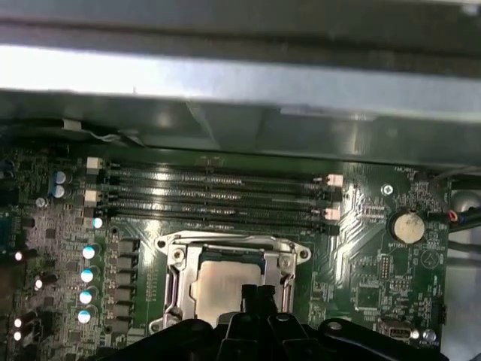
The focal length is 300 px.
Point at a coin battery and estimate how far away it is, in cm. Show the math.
Location: (408, 225)
Edge pixels: (391, 228), (425, 228)
Apparent size = 425 - 391 = 34 px
Actual size ~ 2.2 cm
Depth = focal length * actual size / apparent size = 300 * 2.2 / 34 = 19.4 cm
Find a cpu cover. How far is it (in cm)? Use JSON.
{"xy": [225, 283], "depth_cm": 18.9}
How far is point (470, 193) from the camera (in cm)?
21.2
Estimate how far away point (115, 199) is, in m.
0.193
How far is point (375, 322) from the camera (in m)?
0.197
